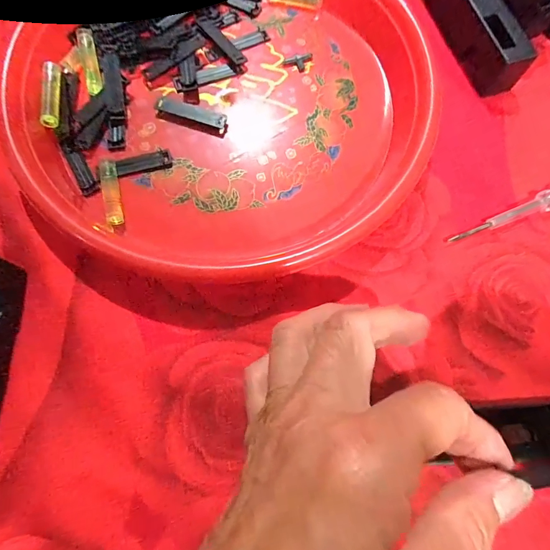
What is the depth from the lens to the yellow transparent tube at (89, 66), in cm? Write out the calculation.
Opposite edges: (81, 28), (96, 95)
Physical span across the view ≈ 4.4 cm
Span in the image = √((96 − 81)² + (95 − 28)²) = 69 px
Focal length ≈ 370 px
Depth = focal length × physical span ÷ span in the image = 370 × 4.4 ÷ 69 = 23.6 cm
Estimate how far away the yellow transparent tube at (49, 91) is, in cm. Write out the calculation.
Opposite edges: (51, 61), (48, 128)
Physical span across the view ≈ 4.2 cm
Span in the image = √((51 − 48)² + (128 − 61)²) = 67 px
Depth = focal length × physical span ÷ span in the image = 370 × 4.2 ÷ 67 = 23.2 cm
